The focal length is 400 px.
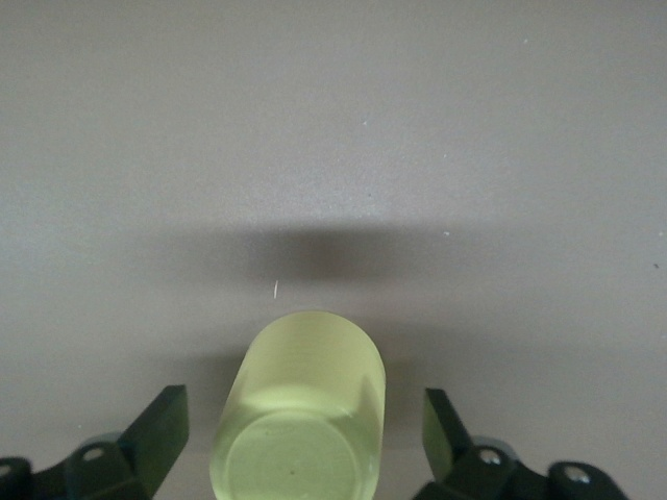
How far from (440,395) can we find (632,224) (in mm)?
149

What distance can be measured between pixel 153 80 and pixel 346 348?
0.17 meters

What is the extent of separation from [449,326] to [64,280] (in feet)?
0.67

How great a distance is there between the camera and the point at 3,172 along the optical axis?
0.21m

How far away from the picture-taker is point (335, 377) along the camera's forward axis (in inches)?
5.70

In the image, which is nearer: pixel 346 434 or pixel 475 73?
pixel 346 434

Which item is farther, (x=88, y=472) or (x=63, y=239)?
(x=63, y=239)

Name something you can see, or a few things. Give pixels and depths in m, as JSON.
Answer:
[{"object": "yellow cup", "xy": [302, 413], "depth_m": 0.128}]

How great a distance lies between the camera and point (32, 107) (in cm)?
20.9

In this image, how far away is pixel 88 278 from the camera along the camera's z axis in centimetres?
21.2

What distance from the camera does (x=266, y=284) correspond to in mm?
211

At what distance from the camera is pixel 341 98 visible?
0.21 metres

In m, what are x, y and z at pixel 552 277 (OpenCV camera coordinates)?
(0.113, 0.014, 0.209)

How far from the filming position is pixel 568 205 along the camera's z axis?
0.679 feet

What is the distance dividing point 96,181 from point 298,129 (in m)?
0.11

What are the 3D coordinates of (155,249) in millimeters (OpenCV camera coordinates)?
(-95, -1, 211)

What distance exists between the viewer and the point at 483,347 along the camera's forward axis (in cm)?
21.1
